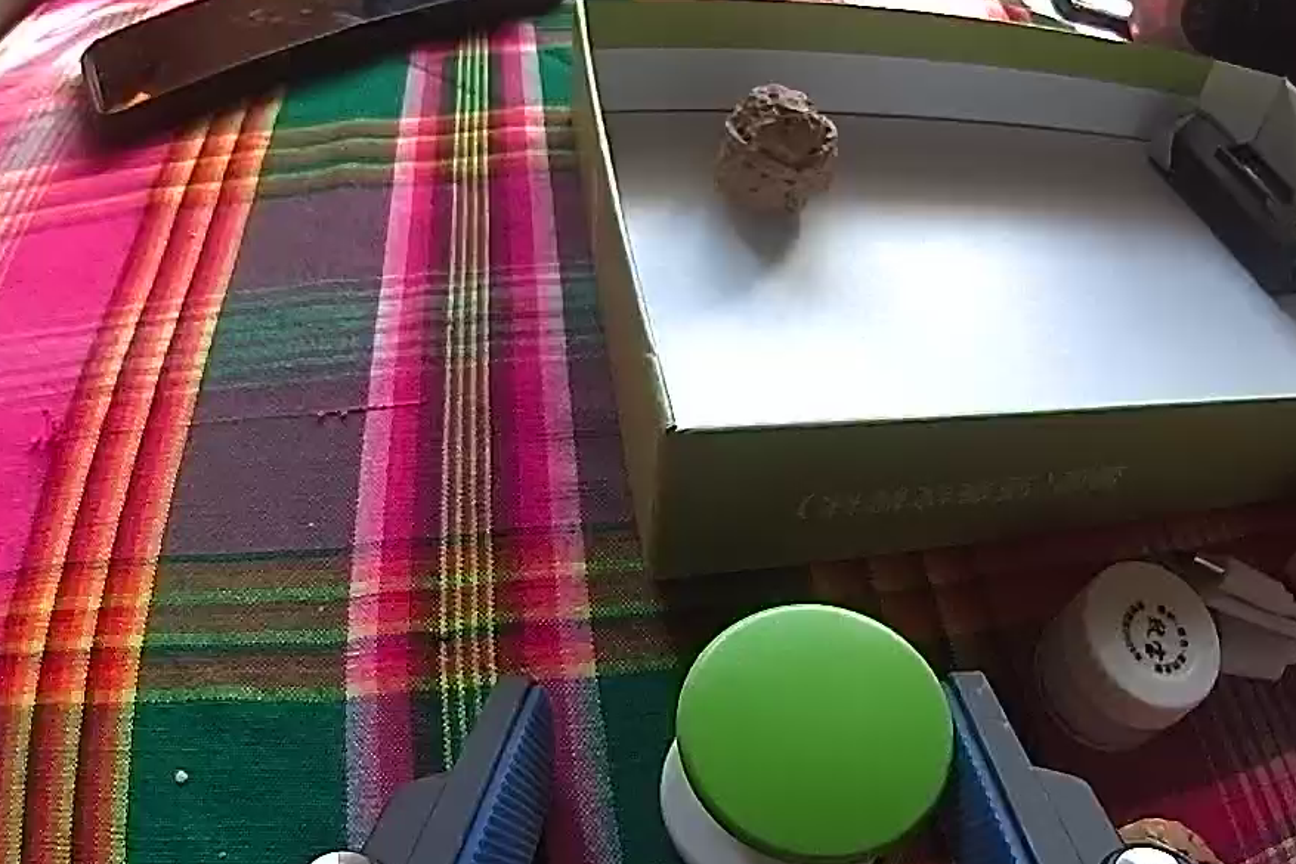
[request] To bring the small white jar at (x=1131, y=650) to the green-lidded white jar at (x=813, y=739), should the robot move it toward the left or the right side of the image?
[reply] left
[request] Which is it for the green-lidded white jar at (x=813, y=739) to reach the black phone: farther from the camera, or closer to it?
[reply] farther
[request] Compared to the walnut, is the small white jar at (x=1131, y=650) more to the left or to the right in this photo?
[reply] right
[request] If the robot picked up the black phone, which horizontal direction would it need to carry it to reach the small white jar at (x=1131, y=650)?
[reply] right
[request] Considering the gripper fingers open to 10 mm, is the walnut narrow enough to fit between them?
[reply] nope
[request] in the frame, does the green-lidded white jar at (x=813, y=739) sit left or right of the shallow green-and-white box at (x=1035, y=451)?
[reply] left
